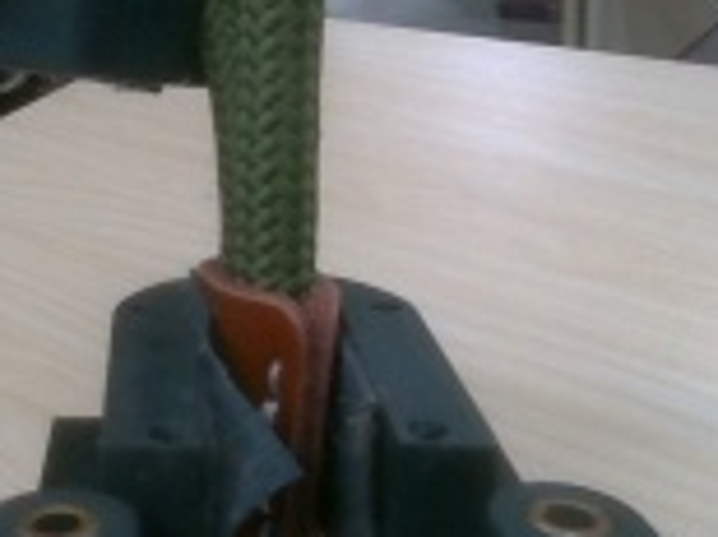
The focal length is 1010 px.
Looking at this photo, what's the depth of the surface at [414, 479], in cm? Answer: 7.6 cm
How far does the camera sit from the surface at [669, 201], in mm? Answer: 407 mm
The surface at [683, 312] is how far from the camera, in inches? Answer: 13.8 in
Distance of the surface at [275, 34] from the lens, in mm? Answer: 79 mm
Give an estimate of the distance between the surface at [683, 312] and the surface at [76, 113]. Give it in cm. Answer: 34.1 cm
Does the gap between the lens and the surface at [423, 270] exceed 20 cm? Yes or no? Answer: yes
